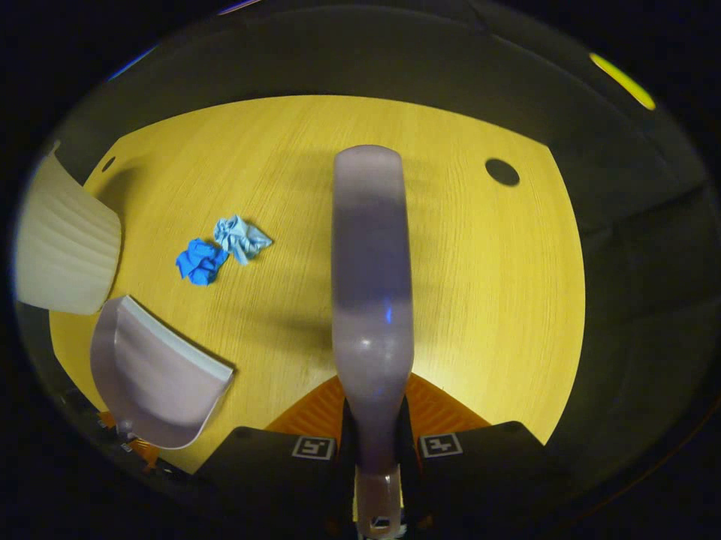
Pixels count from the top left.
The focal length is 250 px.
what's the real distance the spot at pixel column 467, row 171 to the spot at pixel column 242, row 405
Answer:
Looks like 36.9 cm.
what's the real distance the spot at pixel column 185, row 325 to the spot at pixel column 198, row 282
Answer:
Looks like 5.5 cm.
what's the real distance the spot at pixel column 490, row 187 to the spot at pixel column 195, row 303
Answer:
Looks like 34.6 cm.
